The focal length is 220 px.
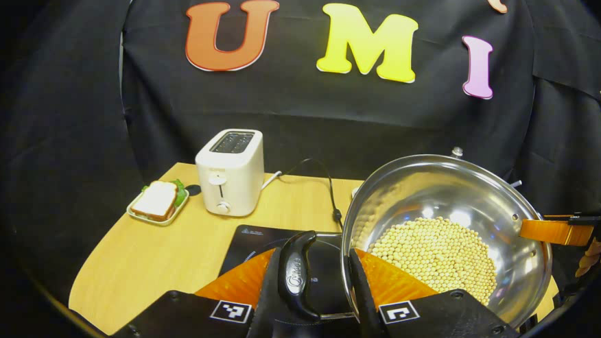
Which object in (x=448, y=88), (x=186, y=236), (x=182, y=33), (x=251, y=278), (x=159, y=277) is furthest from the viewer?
(x=448, y=88)

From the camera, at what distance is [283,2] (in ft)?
1.675

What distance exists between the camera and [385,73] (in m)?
0.628

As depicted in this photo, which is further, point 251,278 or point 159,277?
point 159,277

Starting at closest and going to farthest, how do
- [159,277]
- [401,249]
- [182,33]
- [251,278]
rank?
[251,278] → [401,249] → [159,277] → [182,33]

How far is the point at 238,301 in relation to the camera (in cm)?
8.0

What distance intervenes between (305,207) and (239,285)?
0.452m

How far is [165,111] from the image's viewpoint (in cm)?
63.8

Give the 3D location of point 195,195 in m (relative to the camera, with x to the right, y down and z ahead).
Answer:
(-0.277, 0.083, 0.530)

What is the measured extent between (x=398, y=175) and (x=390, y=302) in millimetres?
171

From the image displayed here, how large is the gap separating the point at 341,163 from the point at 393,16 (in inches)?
25.12

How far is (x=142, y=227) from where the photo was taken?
38.4 centimetres

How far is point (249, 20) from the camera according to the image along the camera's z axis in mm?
536

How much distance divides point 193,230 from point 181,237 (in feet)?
0.116

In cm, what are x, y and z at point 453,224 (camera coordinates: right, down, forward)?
(18.6, 8.3, 21.6)

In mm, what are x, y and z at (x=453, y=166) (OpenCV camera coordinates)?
(193, 0, 229)

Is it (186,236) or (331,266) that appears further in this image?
(186,236)

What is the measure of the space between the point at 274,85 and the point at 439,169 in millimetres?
578

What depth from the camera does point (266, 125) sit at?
0.705m

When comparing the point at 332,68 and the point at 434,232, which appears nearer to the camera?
the point at 434,232

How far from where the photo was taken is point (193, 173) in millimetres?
636

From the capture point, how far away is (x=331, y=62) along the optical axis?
62.4 centimetres

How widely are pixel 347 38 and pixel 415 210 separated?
63.9 cm
